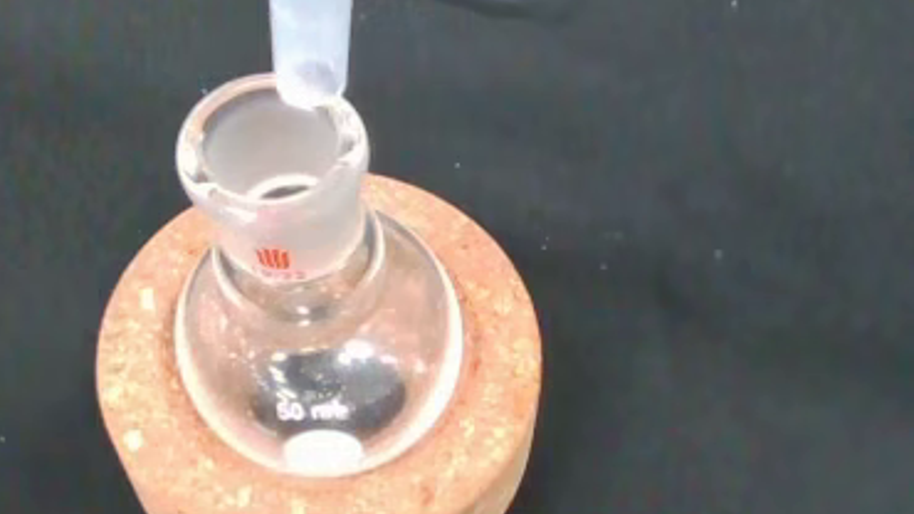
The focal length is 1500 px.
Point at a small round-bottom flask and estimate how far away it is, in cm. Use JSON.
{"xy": [314, 315], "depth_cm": 24.2}
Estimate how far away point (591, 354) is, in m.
0.312
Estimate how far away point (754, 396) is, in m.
0.312
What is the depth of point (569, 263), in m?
0.321
